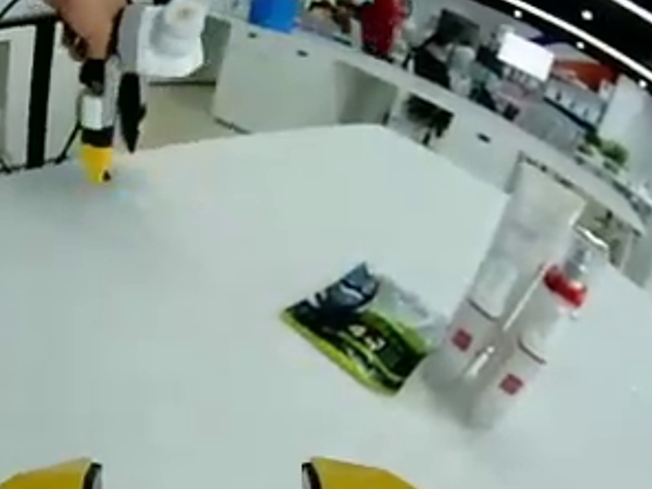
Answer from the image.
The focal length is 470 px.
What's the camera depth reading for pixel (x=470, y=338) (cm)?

approx. 35 cm

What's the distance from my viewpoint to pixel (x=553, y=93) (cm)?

approx. 480 cm

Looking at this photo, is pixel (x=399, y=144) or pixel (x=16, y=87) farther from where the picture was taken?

pixel (x=16, y=87)

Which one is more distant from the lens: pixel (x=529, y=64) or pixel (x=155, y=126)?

pixel (x=529, y=64)

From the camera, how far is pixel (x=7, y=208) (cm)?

approx. 37 cm

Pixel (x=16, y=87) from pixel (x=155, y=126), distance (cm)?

approx. 120 cm

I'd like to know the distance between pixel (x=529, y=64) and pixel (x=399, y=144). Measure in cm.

approx. 443 cm

